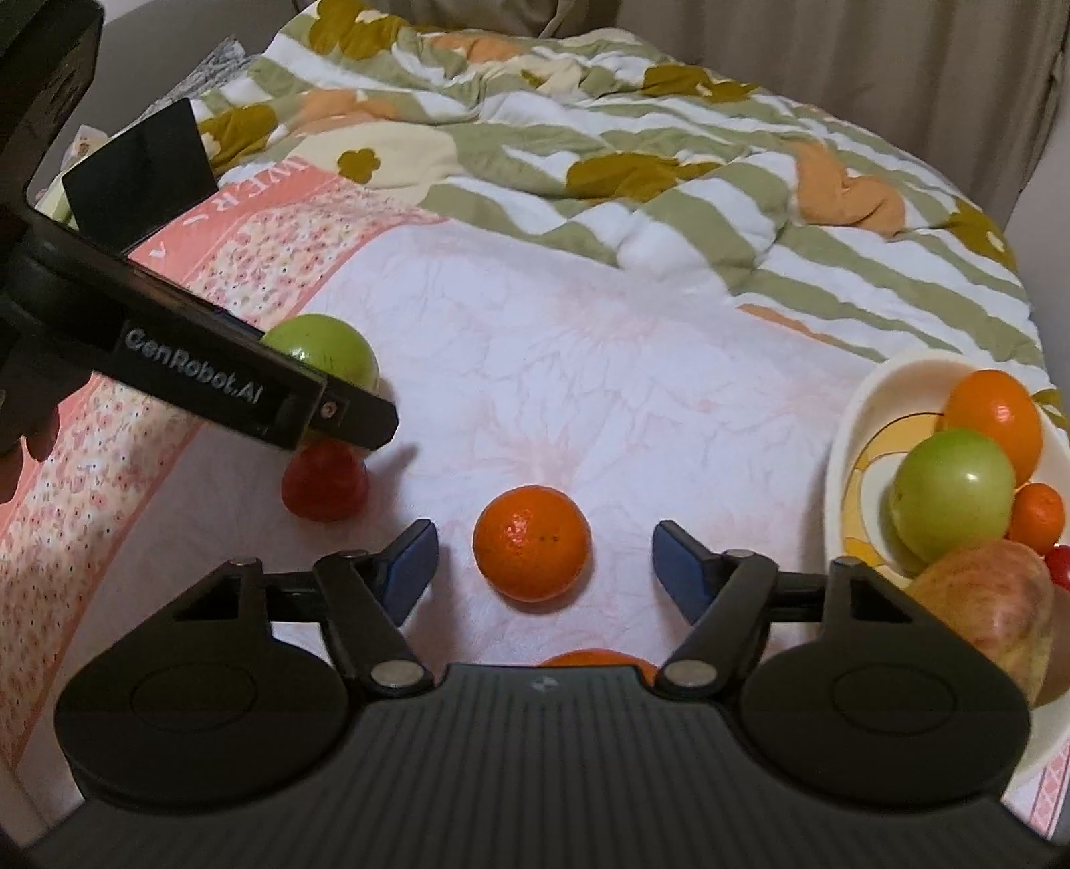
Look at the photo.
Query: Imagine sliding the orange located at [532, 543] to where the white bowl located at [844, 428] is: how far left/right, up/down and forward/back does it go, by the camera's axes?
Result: 114mm right / 33mm up / 15mm forward
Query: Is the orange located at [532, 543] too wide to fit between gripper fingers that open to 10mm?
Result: yes
